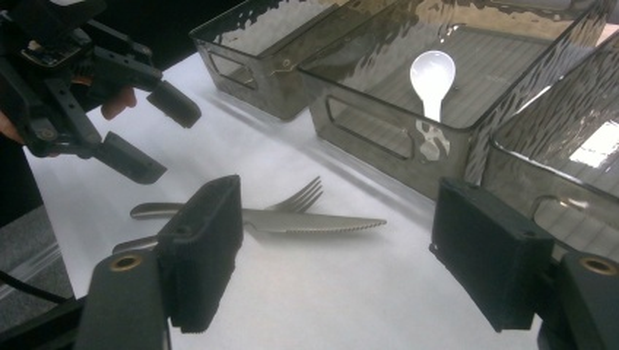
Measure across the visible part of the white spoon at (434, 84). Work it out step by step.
Real size ≈ 3.9 cm
Edge pixels: (411, 76), (448, 89)
Apparent size = √((448 − 411)² + (89 − 76)²) = 39 px
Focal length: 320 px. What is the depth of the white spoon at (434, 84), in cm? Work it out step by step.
Depth = focal length × real size ÷ apparent size = 320 × 3.9 ÷ 39 = 32.0 cm
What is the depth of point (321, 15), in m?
0.50
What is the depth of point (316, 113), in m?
0.29
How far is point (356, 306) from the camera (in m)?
0.20
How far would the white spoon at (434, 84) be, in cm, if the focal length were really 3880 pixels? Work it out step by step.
Depth = focal length × real size ÷ apparent size = 3880 × 3.9 ÷ 39 = 388.0 cm
